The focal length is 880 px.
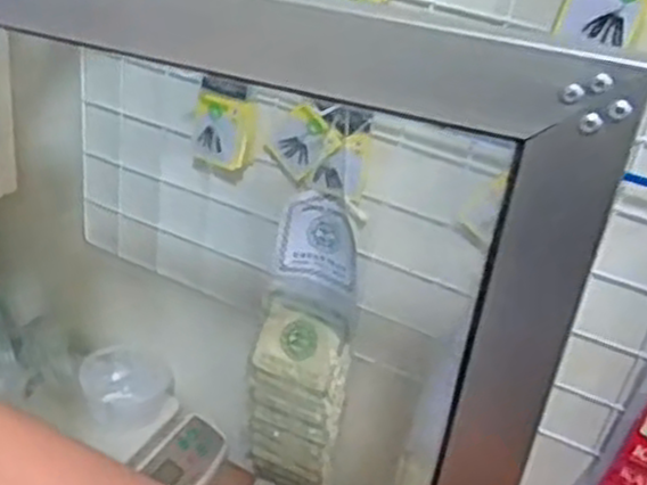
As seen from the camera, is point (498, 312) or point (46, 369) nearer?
point (498, 312)

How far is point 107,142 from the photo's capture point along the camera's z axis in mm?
871

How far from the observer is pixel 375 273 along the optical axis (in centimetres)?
79.9

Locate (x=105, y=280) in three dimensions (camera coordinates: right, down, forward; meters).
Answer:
(-0.242, 0.042, 0.956)

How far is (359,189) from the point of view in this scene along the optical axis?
757 mm

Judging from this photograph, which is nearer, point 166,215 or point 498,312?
point 498,312

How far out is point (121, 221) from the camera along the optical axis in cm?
91.0

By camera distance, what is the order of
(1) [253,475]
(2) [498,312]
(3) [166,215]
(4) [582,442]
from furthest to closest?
(1) [253,475], (3) [166,215], (4) [582,442], (2) [498,312]

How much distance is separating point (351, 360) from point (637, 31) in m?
0.394

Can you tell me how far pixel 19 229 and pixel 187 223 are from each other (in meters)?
0.221

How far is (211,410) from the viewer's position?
0.982 metres

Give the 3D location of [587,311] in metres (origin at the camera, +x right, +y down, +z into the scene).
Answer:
(0.212, 0.057, 0.742)

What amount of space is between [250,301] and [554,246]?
614 mm

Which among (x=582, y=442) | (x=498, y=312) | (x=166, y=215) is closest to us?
(x=498, y=312)

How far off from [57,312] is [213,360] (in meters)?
0.196

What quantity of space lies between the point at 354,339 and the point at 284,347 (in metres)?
0.069

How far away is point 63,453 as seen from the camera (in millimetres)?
337

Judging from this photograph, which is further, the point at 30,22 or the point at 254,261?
the point at 254,261

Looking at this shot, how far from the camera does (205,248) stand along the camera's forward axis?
87.9 centimetres

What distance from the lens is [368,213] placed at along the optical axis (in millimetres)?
768

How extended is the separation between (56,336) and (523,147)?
0.750 m

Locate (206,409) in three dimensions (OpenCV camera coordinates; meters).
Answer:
(-0.133, 0.190, 0.985)

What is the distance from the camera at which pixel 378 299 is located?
80.9cm
